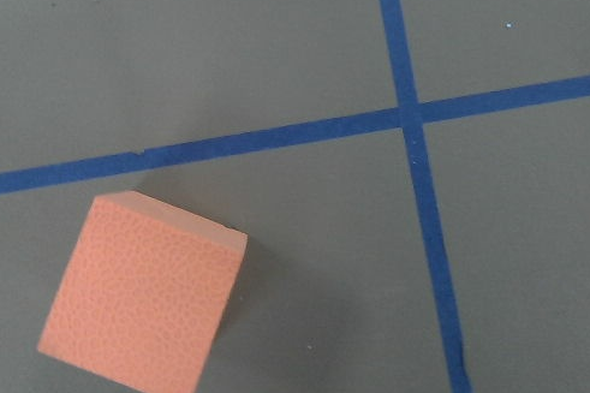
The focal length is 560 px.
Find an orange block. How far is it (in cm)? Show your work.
Pixel: (150, 275)
Edge pixels: (67, 265), (219, 322)
Size in pixels = sqrt((219 - 67)^2 + (322 - 265)^2) = 162 px
Actual size ≈ 6.0 cm
Depth = focal length * actual size / size in pixels = 560 * 6.0 / 162 = 20.7 cm
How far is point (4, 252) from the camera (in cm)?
27.0
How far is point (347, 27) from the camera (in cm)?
27.4
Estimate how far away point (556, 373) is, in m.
0.27
